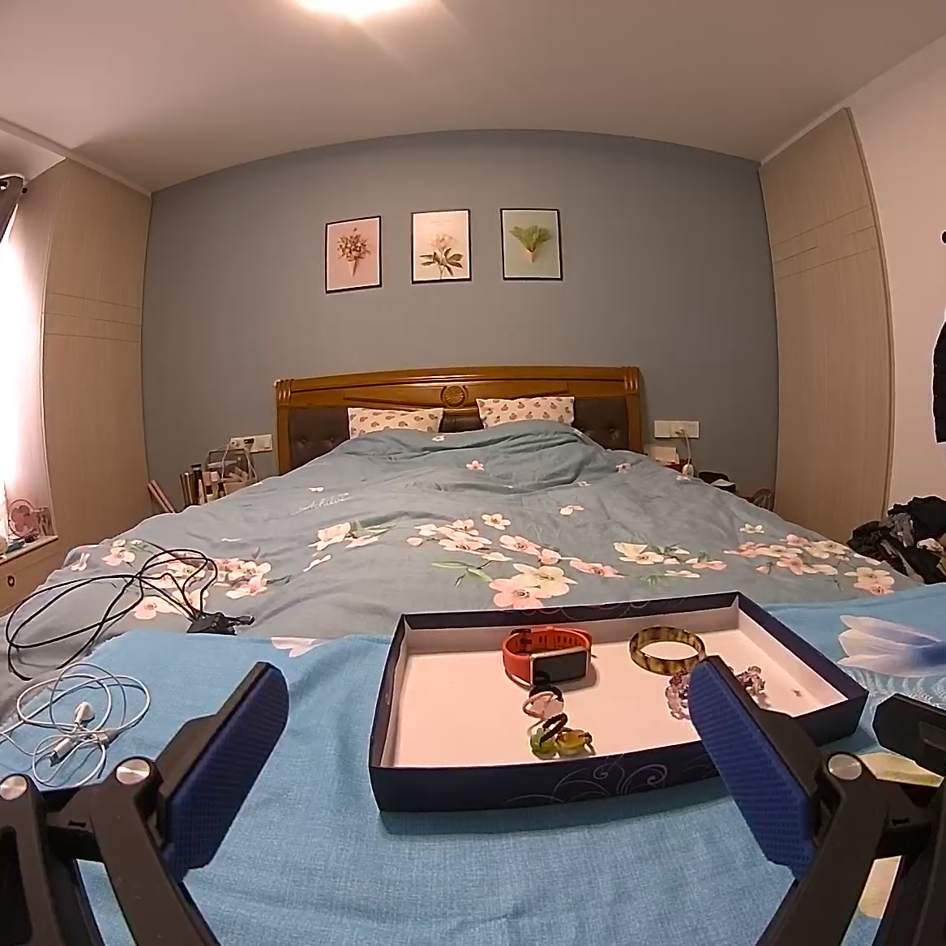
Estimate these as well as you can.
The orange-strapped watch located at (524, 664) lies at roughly 336 millimeters from the camera.
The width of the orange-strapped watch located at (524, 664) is 62 millimeters.
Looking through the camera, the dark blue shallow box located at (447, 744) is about 276 millimeters away.
